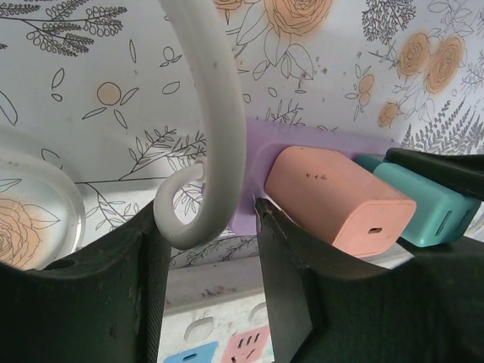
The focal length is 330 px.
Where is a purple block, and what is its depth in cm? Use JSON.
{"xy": [269, 138], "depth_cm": 13.7}
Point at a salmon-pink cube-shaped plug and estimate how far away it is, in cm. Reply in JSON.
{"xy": [329, 194], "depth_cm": 11.7}
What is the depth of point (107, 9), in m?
0.115
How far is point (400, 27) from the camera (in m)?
0.192
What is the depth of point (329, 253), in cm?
8.2
